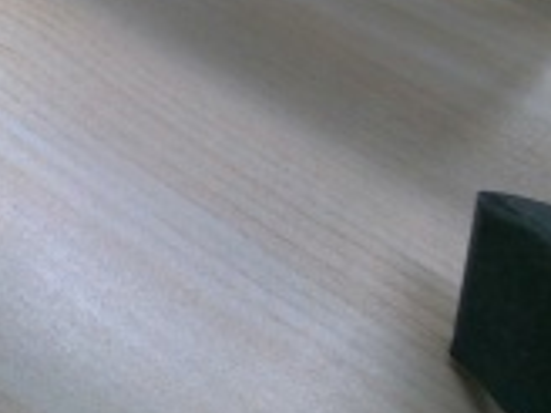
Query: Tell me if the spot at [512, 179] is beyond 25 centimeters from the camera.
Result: no
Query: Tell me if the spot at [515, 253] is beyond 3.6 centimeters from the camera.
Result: yes
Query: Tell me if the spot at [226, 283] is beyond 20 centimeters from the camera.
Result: no
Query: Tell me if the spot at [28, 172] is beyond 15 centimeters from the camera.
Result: no
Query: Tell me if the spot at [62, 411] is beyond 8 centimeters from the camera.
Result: yes
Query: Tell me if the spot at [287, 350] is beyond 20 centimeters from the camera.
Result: no
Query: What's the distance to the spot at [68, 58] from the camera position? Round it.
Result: 12 centimeters
